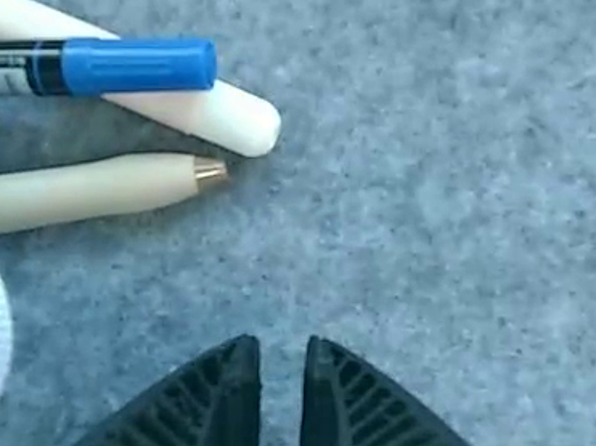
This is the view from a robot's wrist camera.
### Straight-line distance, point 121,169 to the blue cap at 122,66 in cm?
approx. 2.0 centimetres

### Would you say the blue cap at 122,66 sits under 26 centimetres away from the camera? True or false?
true

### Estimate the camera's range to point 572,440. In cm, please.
approx. 13.2 centimetres

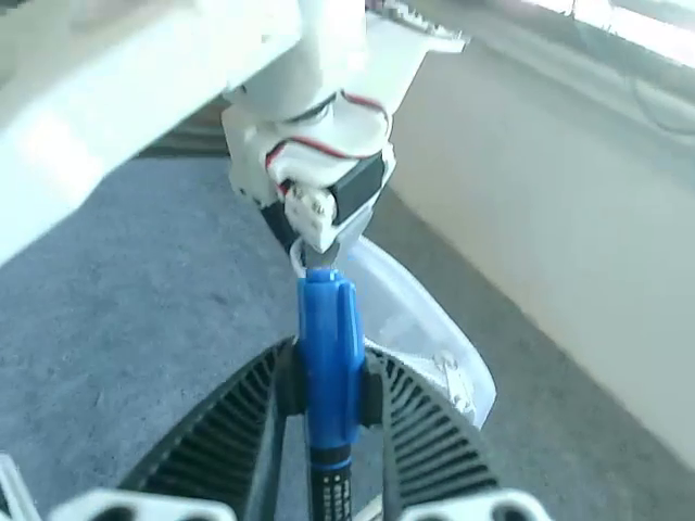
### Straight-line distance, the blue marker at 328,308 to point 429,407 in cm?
approx. 3.5 centimetres

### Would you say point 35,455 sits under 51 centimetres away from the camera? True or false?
true

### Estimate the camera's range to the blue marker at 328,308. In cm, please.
approx. 12.1 centimetres

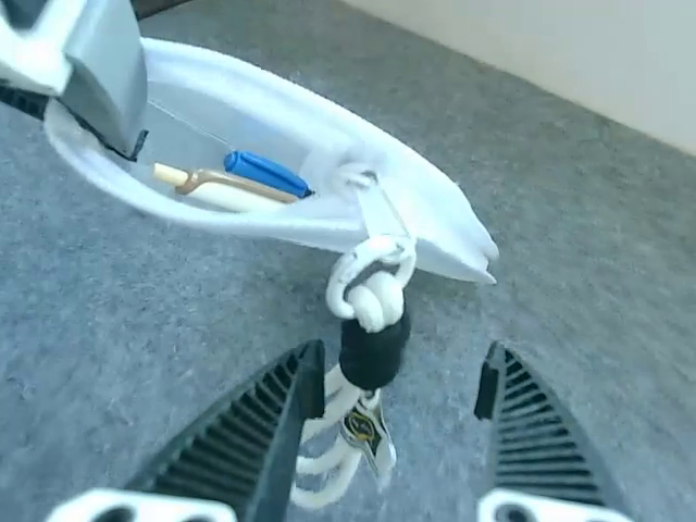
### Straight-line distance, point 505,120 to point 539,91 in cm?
approx. 5.5 centimetres

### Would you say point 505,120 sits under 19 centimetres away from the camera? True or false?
false

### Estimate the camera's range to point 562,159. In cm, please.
approx. 39.0 centimetres

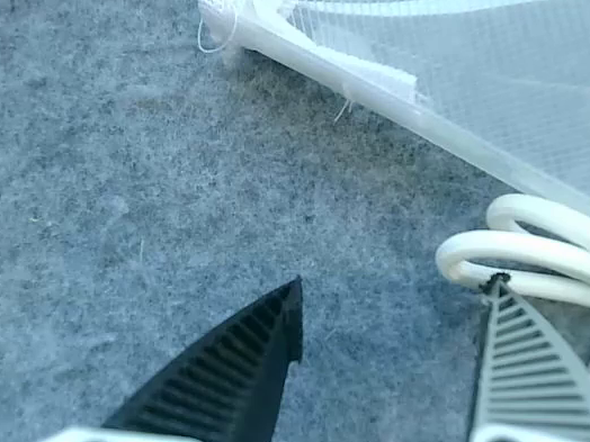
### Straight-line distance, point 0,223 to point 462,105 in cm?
approx. 14.4 centimetres

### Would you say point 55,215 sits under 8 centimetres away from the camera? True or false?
false

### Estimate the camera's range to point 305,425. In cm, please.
approx. 13.8 centimetres

